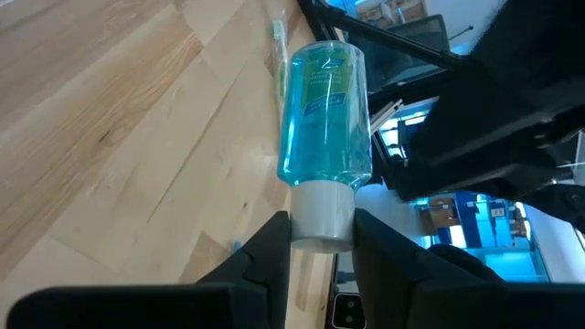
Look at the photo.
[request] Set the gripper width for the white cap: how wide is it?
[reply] ~2.0 centimetres.
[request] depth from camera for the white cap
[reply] ~9.7 centimetres.
